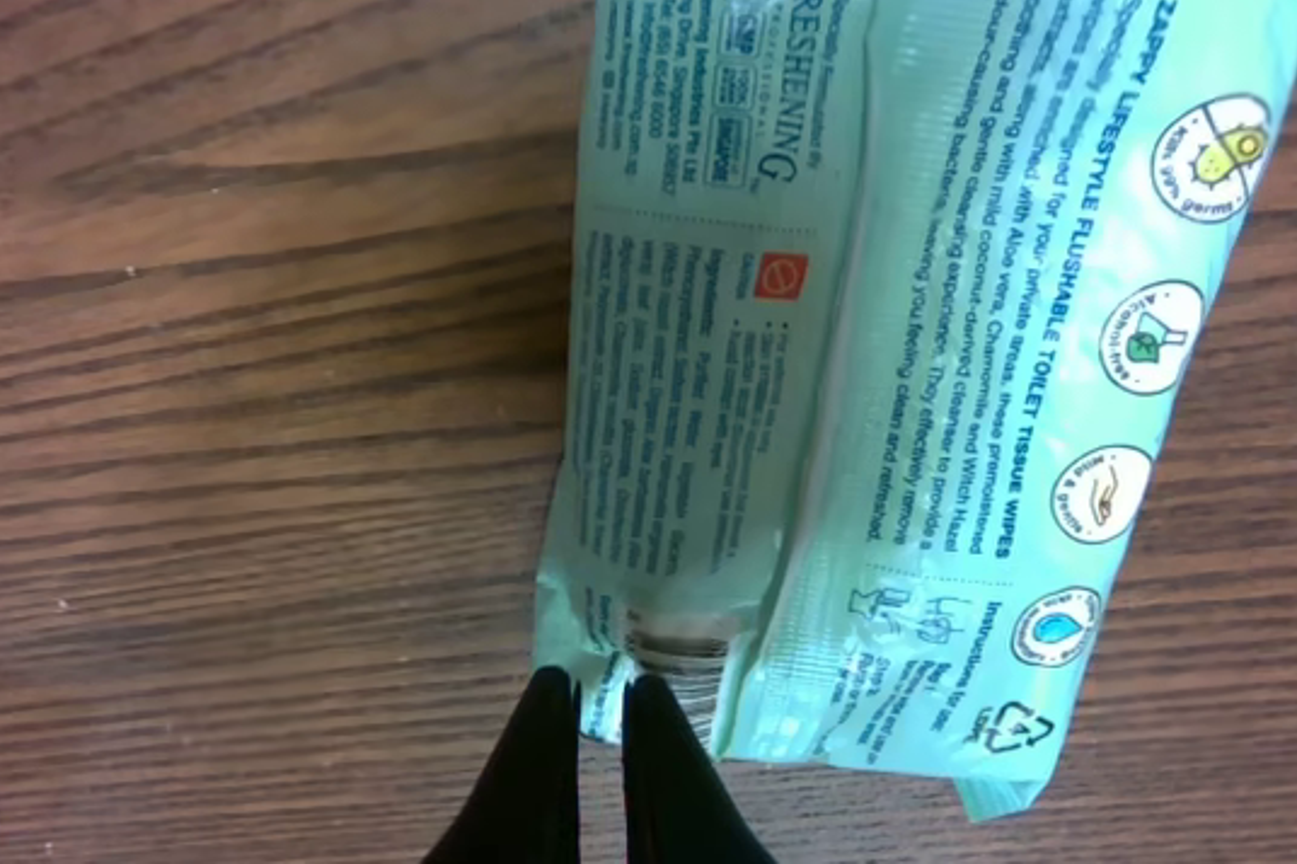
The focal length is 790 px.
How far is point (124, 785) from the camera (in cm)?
14.8
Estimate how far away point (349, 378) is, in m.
0.12
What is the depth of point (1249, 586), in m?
0.12
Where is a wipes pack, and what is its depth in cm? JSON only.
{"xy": [925, 356], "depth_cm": 8.0}
